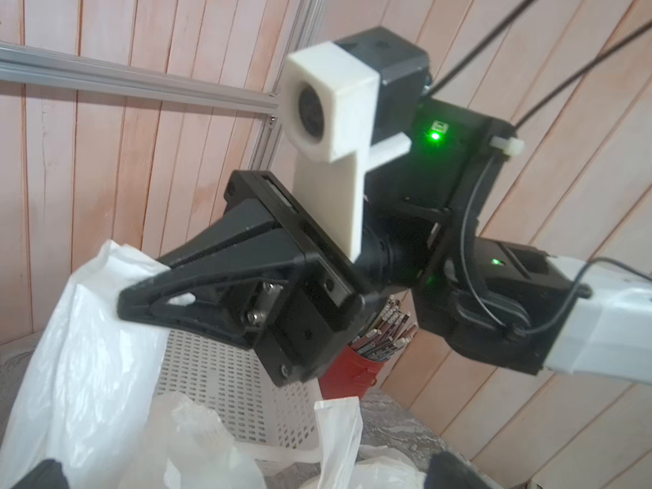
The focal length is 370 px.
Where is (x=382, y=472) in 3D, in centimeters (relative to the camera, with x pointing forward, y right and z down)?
(40.6, 5.8, 23.2)

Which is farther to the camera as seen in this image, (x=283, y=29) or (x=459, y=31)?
(x=283, y=29)

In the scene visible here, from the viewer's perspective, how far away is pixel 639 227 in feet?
2.018

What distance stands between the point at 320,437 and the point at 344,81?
12.66 inches

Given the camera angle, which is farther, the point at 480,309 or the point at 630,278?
the point at 630,278

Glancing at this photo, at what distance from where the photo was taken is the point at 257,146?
0.804 metres

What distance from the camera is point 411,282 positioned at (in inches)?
10.18

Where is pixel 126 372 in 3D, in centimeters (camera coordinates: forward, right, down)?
(13.7, -8.3, 5.0)

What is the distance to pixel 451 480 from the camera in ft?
0.286

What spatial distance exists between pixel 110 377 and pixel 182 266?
50mm

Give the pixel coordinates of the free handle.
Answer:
(187, 434)

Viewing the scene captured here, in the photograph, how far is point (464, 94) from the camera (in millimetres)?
668

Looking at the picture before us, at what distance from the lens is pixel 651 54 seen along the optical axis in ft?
1.910

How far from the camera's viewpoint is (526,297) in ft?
0.778

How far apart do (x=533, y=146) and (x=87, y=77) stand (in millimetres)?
638

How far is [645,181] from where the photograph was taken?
60.5 cm

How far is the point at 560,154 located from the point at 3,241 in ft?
2.636

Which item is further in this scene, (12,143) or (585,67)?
(585,67)
